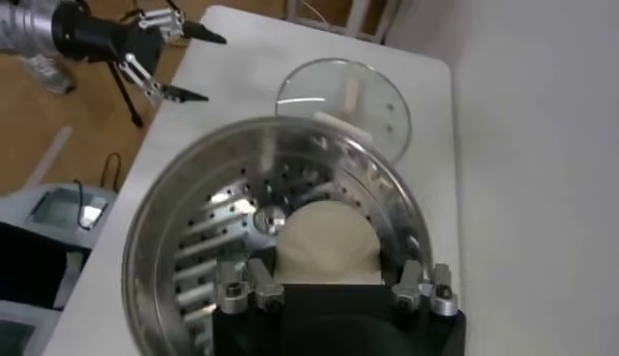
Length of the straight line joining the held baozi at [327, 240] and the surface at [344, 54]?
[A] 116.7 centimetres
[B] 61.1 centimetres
[B] 61.1 centimetres

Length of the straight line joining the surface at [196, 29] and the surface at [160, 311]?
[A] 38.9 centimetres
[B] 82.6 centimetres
[A] 38.9 centimetres

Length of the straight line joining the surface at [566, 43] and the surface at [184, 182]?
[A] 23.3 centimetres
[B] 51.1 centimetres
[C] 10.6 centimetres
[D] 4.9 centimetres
[B] 51.1 centimetres

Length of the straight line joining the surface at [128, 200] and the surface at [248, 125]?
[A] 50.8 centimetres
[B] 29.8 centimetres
[B] 29.8 centimetres

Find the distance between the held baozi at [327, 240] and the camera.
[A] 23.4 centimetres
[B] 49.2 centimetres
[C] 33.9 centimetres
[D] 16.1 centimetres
[A] 23.4 centimetres

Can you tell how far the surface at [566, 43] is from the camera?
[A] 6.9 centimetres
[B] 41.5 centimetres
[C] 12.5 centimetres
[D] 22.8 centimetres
[B] 41.5 centimetres

